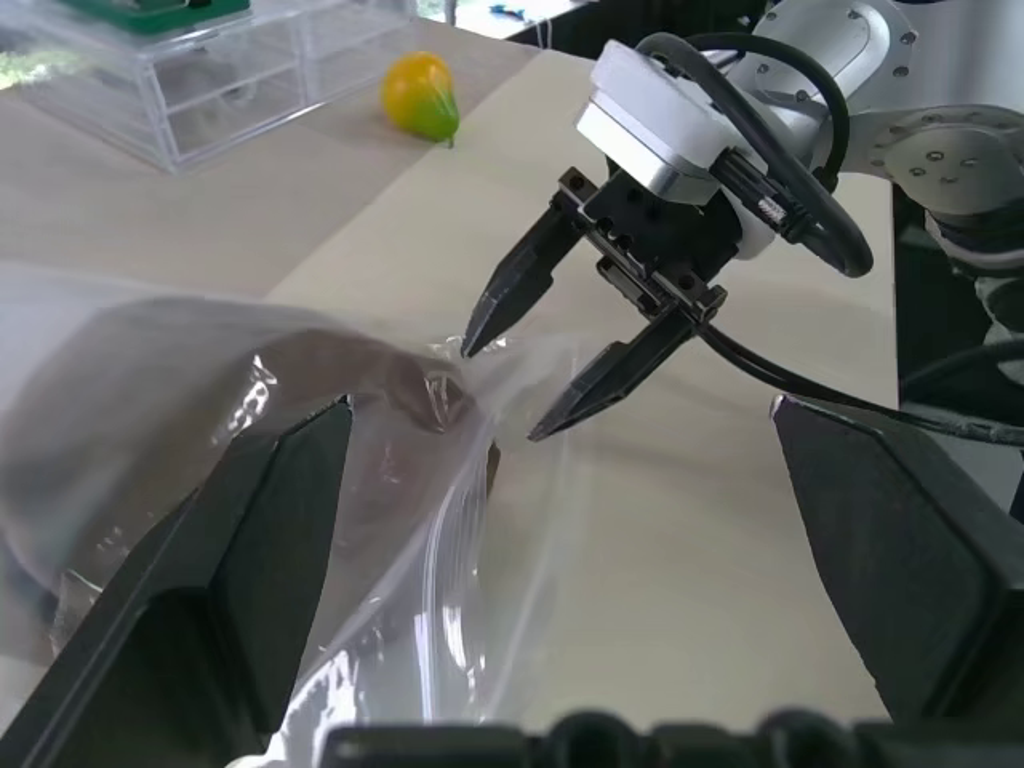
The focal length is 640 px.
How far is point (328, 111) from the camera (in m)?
0.523
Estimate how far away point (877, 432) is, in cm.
7.8
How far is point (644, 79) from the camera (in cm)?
17.9
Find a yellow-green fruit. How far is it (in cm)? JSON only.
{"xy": [418, 96], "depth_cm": 50.8}
